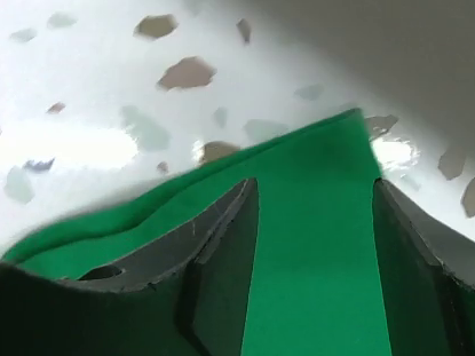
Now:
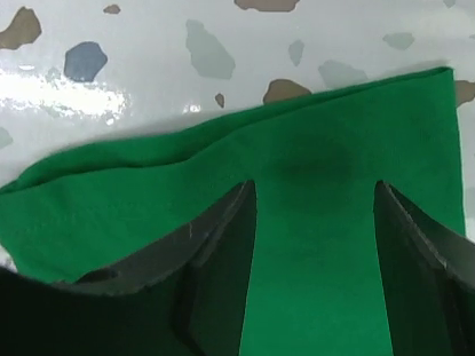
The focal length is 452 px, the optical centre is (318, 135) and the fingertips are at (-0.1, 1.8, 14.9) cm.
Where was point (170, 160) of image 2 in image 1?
[124, 228]
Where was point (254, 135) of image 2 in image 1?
[196, 195]
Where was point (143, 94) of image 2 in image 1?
[95, 173]
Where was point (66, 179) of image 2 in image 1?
[41, 255]
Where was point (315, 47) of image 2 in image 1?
[237, 110]
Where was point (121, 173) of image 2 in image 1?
[85, 244]
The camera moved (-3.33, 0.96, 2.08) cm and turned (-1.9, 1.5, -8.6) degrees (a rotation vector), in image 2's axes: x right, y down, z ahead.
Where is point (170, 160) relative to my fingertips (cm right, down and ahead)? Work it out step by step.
In image 1: (124, 228)
Lens distortion: small
Without the rotation = (124, 228) rotated by (1.9, -1.5, 8.6) degrees = (100, 182)
Parallax in x = 100 - 170 = -70 px
Pixels from centre = 100 - 318 = -218 px
Depth = (focal length * move right - pixels from centre * move ahead) / parallax = (452 * (-3.33) - (-218) * 2.08) / (-70) = (-1505.16 - (-453.44)) / (-70) = -1051.72 / (-70) = 15.0 cm
Right of the camera = (x - centre x) * depth / focal length = (170 - 318) * 15.0 / 452 = -4.9 cm
Down from the camera = (y - centre y) * depth / focal length = (160 - 135) * 15.0 / 452 = 0.8 cm
Offset = (right, down, depth) - fingertips = (-4.9, 0.8, 15.0) - (-0.1, 1.8, 14.9) = (-4.8, -1.0, 0.1) cm
Would closing now pinch that exact spot? maybe
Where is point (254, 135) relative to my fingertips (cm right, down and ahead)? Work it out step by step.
In image 1: (196, 195)
Lens distortion: small
Without the rotation = (196, 195) rotated by (1.9, -1.5, 8.6) degrees = (177, 160)
Parallax in x = 177 - 254 = -77 px
Pixels from centre = 177 - 318 = -141 px
Depth = (focal length * move right - pixels from centre * move ahead) / parallax = (452 * (-3.33) - (-141) * 2.08) / (-77) = (-1505.16 - (-293.28)) / (-77) = -1211.88 / (-77) = 15.7 cm
Right of the camera = (x - centre x) * depth / focal length = (254 - 318) * 15.7 / 452 = -2.2 cm
Down from the camera = (y - centre y) * depth / focal length = (135 - 135) * 15.7 / 452 = 0.0 cm
Offset = (right, down, depth) - fingertips = (-2.2, 0.0, 15.7) - (-0.1, 1.8, 14.9) = (-2.1, -1.8, 0.8) cm
Would closing now pinch that exact spot? no
